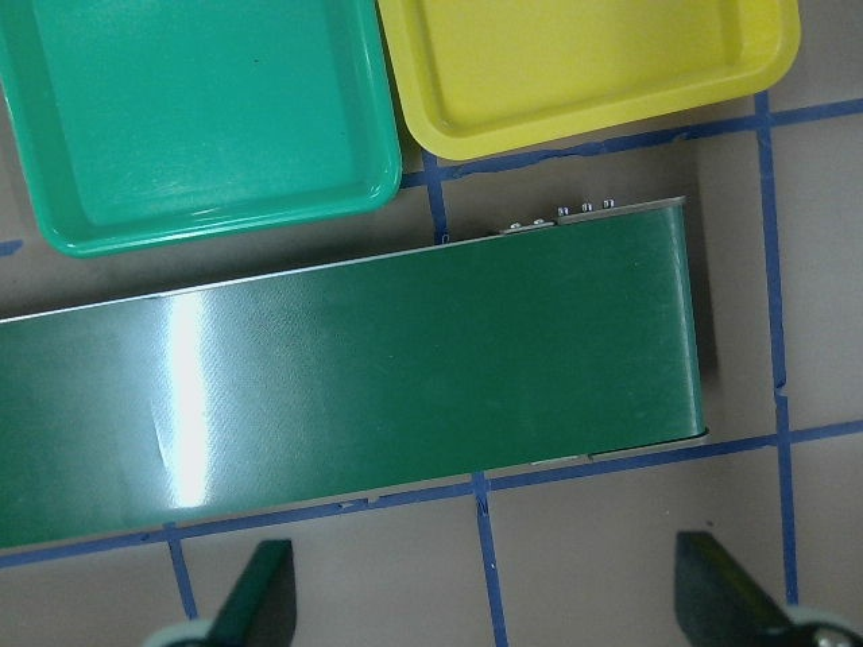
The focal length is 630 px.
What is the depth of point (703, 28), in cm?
42.7
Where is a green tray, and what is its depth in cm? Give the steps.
Location: (190, 117)
Edges: (15, 133), (385, 74)
Size in the image = sqrt((385 - 15)**2 + (133 - 74)**2) = 375 px
Actual size ~ 25.0 cm
Depth = focal length * actual size / size in the image = 630 * 25.0 / 375 = 42.0 cm
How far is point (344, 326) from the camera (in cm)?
39.2
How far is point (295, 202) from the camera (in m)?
0.432
